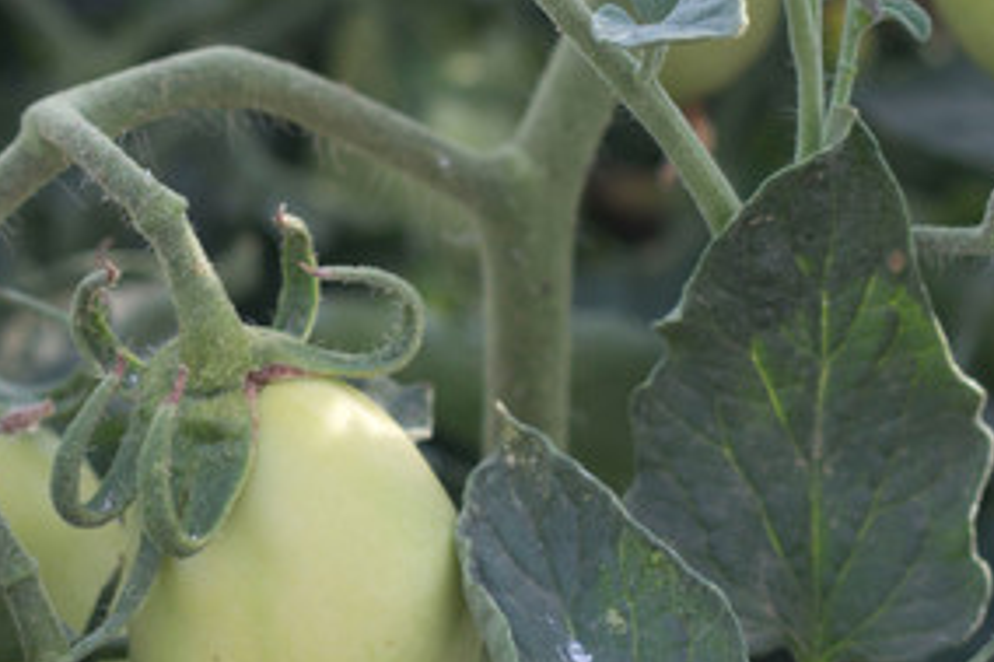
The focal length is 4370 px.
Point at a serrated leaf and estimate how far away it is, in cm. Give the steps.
Pixel: (820, 429)
Opposite edges: (785, 169), (848, 660)
Size in the image = sqrt((848 - 785)^2 + (660 - 169)^2) = 495 px
Actual size ≈ 6.9 cm
Depth = focal length * actual size / size in the image = 4370 * 6.9 / 495 = 60.9 cm
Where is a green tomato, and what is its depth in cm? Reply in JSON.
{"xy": [313, 621], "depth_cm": 58.9}
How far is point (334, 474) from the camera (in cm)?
59.5
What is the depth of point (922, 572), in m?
0.61
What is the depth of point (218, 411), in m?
0.59
